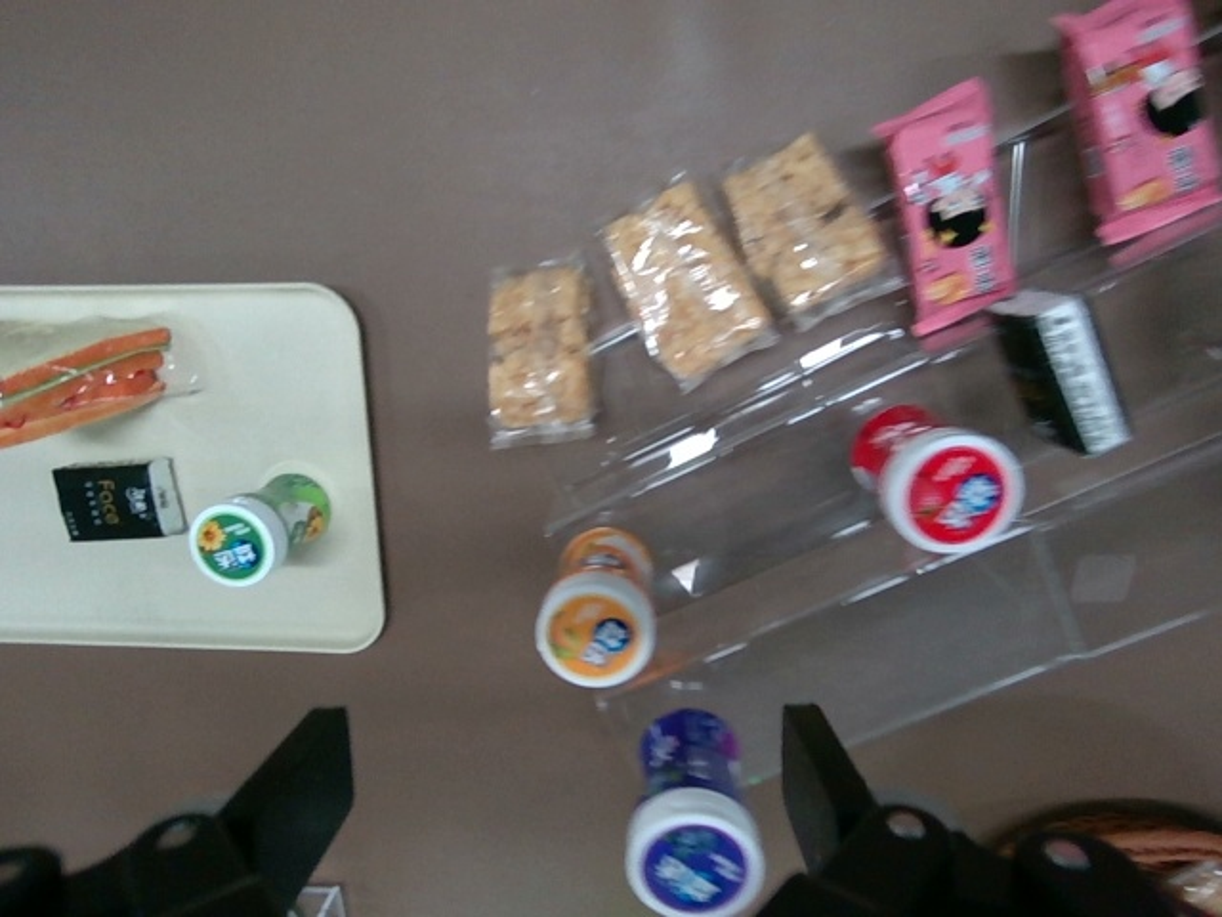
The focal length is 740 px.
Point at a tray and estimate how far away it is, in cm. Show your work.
Location: (344, 621)
Endpoints: (192, 285), (192, 646)
Apparent span = 646 - 285 = 361 px
True span ≈ 27.0 cm
Depth = focal length · true span / apparent span = 740 · 27.0 / 361 = 55.3 cm
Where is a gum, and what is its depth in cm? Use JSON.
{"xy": [258, 532], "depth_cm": 44.1}
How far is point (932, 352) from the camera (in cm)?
40.2
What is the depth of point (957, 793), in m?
0.543
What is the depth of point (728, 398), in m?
0.485
